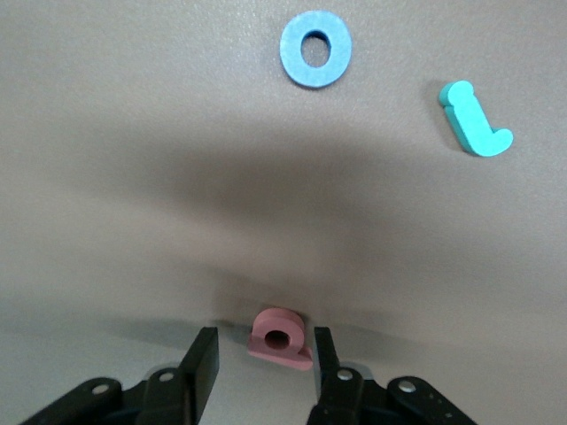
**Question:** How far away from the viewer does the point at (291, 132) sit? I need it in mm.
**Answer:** It's 133 millimetres away.

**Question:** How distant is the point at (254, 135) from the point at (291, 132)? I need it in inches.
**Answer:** Best guess: 0.6 inches.

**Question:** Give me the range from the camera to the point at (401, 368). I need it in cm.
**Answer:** Looks like 17.1 centimetres.

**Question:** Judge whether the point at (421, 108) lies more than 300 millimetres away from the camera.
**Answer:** Nope.

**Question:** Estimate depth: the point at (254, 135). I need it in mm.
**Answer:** 133 millimetres.

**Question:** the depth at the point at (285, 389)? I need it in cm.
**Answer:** The point at (285, 389) sits about 17.5 centimetres away.

